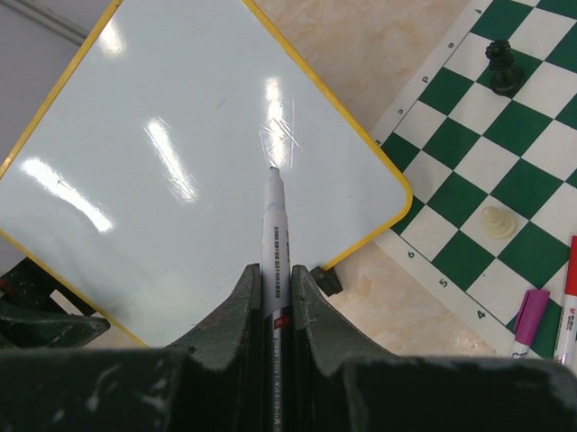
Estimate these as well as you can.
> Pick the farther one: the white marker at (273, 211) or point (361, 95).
point (361, 95)
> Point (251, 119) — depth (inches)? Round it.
11 inches
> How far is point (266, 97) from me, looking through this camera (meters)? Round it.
0.27 meters
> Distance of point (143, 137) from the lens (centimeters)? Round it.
32 centimeters
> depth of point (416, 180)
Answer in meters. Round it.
0.36 meters
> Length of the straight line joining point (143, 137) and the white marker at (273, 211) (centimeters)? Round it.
21 centimeters
